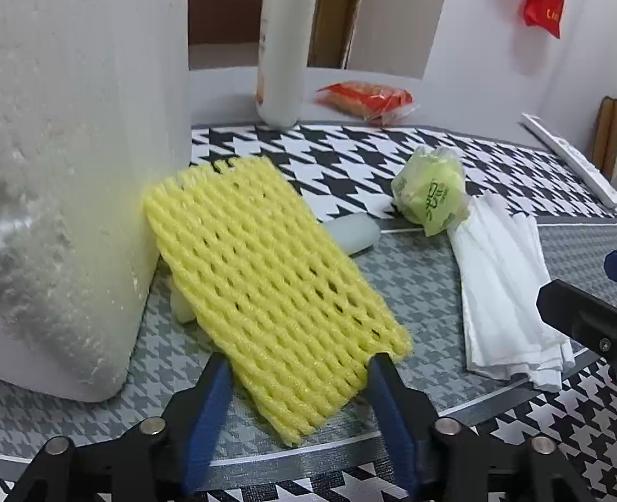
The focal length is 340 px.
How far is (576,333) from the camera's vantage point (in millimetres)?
94

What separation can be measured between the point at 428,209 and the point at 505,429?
0.115 meters

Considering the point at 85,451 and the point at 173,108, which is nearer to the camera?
the point at 85,451

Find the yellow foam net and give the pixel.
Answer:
(274, 287)

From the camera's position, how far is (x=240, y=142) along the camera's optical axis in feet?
0.776

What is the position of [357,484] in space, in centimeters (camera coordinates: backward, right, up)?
(-9.9, 1.8, -8.3)

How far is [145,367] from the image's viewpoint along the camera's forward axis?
11.9 centimetres

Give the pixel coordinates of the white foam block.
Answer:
(21, 138)

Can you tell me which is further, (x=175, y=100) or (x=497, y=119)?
(x=497, y=119)

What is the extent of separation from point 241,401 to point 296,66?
21.7 centimetres

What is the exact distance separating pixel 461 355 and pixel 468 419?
31mm

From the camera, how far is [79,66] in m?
0.063

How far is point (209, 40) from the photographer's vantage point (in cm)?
299.3

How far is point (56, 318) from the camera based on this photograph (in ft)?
0.218

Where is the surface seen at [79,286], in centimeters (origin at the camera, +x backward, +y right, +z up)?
(-7.7, -6.3, -0.9)

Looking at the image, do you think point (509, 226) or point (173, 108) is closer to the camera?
point (173, 108)

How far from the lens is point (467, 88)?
1213mm

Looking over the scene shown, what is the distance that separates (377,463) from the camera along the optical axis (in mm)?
105

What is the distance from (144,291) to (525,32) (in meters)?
1.652
